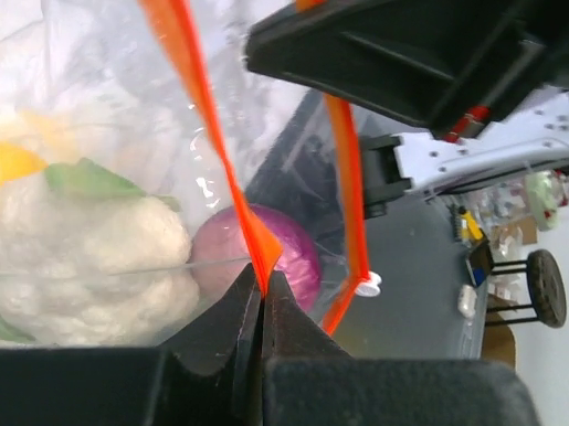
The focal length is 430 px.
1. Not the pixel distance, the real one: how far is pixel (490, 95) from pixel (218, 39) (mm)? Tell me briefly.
The direct distance between pixel (490, 95) and pixel (218, 39) works out to 426 mm.
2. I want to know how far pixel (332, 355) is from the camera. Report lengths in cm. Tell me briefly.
The z-distance from the camera to pixel (332, 355) is 7.5 cm.
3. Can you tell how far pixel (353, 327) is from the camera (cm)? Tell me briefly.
Seen from the camera, pixel (353, 327) lies at a depth of 58.5 cm.
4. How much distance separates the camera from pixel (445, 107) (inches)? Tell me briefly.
The estimated depth of pixel (445, 107) from the camera is 7.0 in.
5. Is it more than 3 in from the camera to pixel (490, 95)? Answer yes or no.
Yes
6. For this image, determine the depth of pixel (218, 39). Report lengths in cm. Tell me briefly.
Pixel (218, 39) has a depth from the camera of 52.6 cm.
